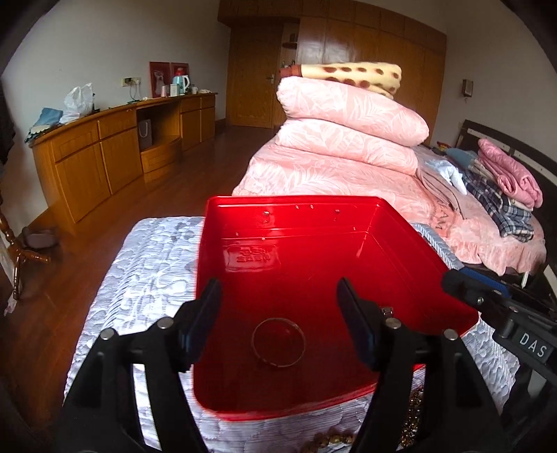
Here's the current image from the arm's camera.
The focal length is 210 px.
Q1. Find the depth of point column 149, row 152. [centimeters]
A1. About 144.8 centimeters.

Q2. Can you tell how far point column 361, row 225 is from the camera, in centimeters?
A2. Estimated at 32.3 centimeters.

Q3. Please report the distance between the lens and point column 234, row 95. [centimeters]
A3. It's 333.5 centimeters away.

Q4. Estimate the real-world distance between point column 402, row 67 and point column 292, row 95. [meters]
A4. approx 2.988 meters

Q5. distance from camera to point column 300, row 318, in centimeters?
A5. The camera is 20.3 centimeters from point column 300, row 318.

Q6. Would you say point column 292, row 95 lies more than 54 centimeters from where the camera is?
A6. yes

